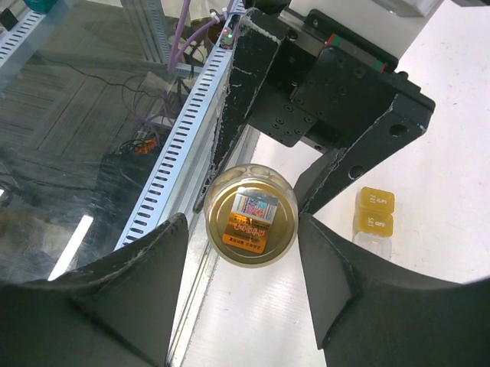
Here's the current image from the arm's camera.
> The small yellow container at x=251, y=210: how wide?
around 1.6 inches
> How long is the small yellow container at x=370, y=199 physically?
around 1.7 inches
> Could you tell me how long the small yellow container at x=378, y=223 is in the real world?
around 1.7 inches
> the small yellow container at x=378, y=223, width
around 1.0 inches
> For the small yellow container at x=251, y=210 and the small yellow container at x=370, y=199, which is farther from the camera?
the small yellow container at x=370, y=199
